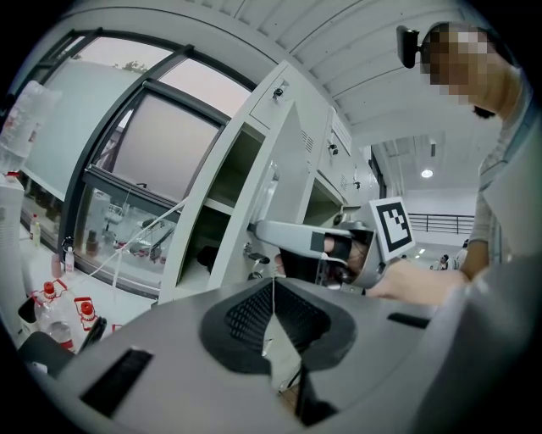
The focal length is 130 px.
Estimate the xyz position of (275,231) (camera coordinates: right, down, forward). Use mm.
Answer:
(4, 16, 134)

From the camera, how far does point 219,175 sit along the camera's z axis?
2.055ft

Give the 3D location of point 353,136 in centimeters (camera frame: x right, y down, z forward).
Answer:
(108.5, -108.2, 135.8)

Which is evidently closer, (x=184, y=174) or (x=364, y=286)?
(x=364, y=286)

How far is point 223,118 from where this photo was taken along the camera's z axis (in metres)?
0.852

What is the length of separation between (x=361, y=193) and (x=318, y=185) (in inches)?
18.02

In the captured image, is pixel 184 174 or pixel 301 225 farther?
pixel 184 174

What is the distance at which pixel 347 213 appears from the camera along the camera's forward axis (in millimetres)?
546

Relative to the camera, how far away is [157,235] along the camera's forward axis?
1.146 m

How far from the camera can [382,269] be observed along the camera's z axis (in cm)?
9.6

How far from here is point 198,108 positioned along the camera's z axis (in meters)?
0.742

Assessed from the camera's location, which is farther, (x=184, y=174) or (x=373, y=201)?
(x=184, y=174)

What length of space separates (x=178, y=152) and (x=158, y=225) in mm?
912

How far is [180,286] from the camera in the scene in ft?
0.732

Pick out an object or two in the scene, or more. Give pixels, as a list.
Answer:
- large dark-framed window [161,140]

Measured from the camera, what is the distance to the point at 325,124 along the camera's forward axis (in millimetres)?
481

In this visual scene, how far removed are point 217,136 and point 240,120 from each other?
32.18 inches

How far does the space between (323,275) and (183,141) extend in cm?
117.0
